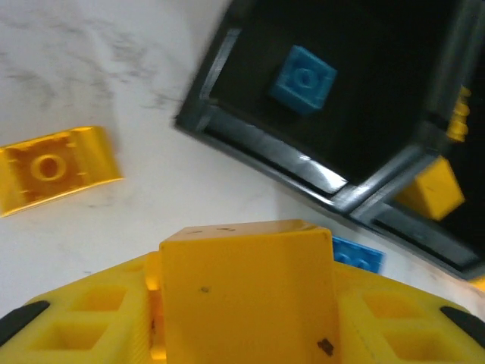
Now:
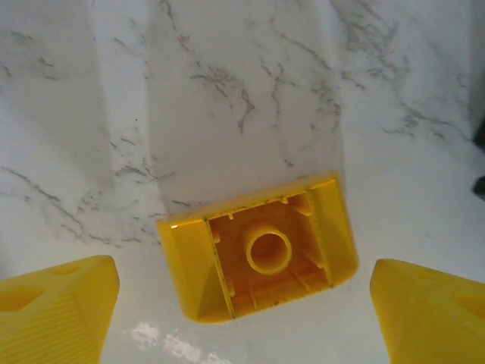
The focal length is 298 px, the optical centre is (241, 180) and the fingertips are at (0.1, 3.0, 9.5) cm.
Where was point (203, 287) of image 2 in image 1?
[7, 190]
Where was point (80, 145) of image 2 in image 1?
out of view
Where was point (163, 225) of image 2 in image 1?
out of view
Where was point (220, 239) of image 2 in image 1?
[16, 160]
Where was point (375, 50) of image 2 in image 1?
[133, 61]
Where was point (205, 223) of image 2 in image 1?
[2, 150]
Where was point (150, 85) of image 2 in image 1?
out of view
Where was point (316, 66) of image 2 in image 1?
[93, 70]
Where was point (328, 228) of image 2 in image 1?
[89, 154]
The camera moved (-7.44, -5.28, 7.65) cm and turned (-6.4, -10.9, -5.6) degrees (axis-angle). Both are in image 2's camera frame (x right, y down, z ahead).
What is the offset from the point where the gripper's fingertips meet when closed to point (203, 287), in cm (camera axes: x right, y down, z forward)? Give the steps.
Same point in image 1: (7, 190)
Lens distortion: small
Without the rotation = (7, 190) rotated by (6.4, 10.9, 5.6) degrees = (88, 140)
Shift in y = 140 - 287 = -147 px
Pixels from centre = 140 - 180 = -40 px
Depth = (focal length × move down - pixels from centre × move ahead) / shift = (298 × (-5.28) - (-40) × 7.65) / (-147) = (-1573.44 - (-306)) / (-147) = -1267.44 / (-147) = 8.6 cm
Right of the camera = (x - centre x) × depth / focal length = (203 - 241) × 8.6 / 298 = -1.1 cm
Down from the camera = (y - centre y) × depth / focal length = (287 - 180) × 8.6 / 298 = 3.1 cm
From the fingertips = (right, down, depth) - fingertips = (-1.1, 3.1, 8.6) - (0.1, 3.0, 9.5) = (-1.2, 0.1, -0.9) cm
If I closed now, would that point be between the fingertips? yes
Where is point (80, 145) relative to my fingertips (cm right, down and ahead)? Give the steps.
Same point in image 1: out of view, so can't triangulate
Depth ≈ 9.9 cm
Right of the camera = (x - centre x) × depth / focal length = (80 - 241) × 9.9 / 298 = -5.3 cm
Down from the camera = (y - centre y) × depth / focal length = (145 - 180) × 9.9 / 298 = -1.2 cm
From the fingertips = (right, down, depth) - fingertips = (-5.3, -1.2, 9.9) - (0.1, 3.0, 9.5) = (-5.4, -4.2, 0.4) cm
If I closed now, would that point be between the fingertips? no
